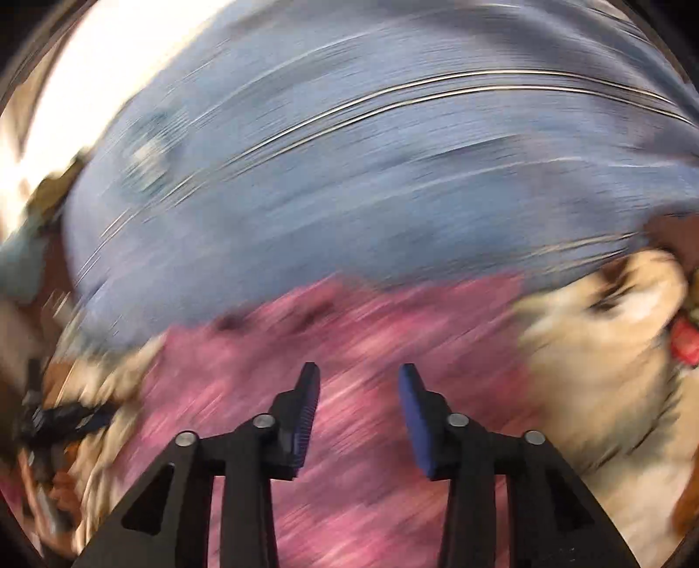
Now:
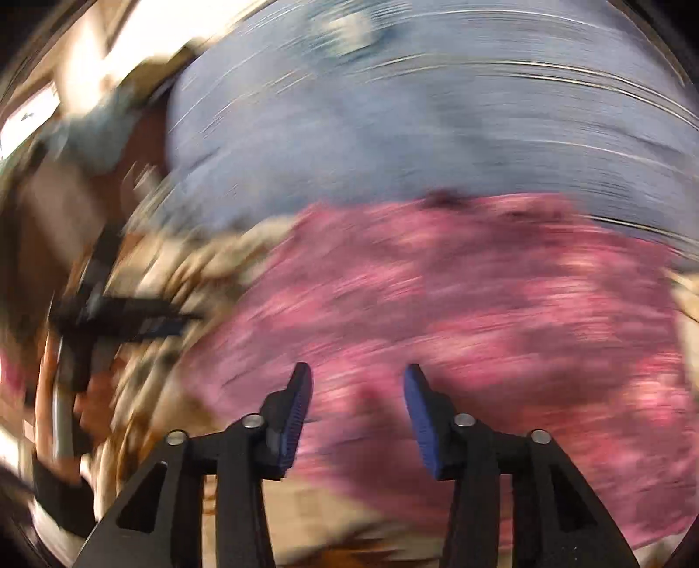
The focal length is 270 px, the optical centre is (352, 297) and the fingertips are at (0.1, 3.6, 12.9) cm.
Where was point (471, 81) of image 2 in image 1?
[235, 183]
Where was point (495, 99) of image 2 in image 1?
[258, 194]
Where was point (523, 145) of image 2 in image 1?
[291, 235]
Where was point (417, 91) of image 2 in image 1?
[200, 211]
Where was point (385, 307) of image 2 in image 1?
[203, 425]
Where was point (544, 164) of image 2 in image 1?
[314, 249]
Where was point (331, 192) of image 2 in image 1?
[178, 314]
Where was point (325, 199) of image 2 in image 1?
[177, 320]
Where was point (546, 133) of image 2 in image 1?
[312, 211]
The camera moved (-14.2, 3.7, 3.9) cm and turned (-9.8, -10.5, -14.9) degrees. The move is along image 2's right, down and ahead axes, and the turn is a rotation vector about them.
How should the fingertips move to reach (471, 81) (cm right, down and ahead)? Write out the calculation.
Same point in image 1: (235, 183)
Lens distortion: too large to triangulate
Estimated depth: about 16.7 cm
Right of the camera: about 10.8 cm
Down from the camera: about -19.7 cm
From the fingertips = (right, down, depth) - fingertips = (10.8, -19.7, 16.7) - (0.1, 3.6, 12.9) = (10.7, -23.3, 3.8) cm
If I closed now, would that point be between the fingertips? no
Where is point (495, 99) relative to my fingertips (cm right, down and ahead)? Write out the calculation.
Same point in image 1: (258, 194)
Lens distortion: too large to triangulate
Estimated depth: about 16.6 cm
Right of the camera: about 12.7 cm
Down from the camera: about -17.6 cm
From the fingertips = (right, down, depth) - fingertips = (12.7, -17.6, 16.6) - (0.1, 3.6, 12.9) = (12.6, -21.2, 3.7) cm
If I closed now, would that point be between the fingertips? no
